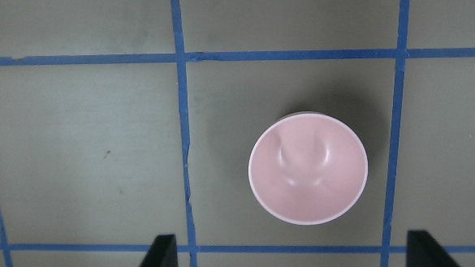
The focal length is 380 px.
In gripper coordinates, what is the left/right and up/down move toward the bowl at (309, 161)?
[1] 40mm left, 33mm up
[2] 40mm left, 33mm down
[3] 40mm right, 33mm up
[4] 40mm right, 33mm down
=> [4] 40mm right, 33mm down
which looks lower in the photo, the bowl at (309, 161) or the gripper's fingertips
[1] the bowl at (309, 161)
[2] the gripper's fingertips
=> [2] the gripper's fingertips
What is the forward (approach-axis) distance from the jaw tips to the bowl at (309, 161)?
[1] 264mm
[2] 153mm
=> [1] 264mm
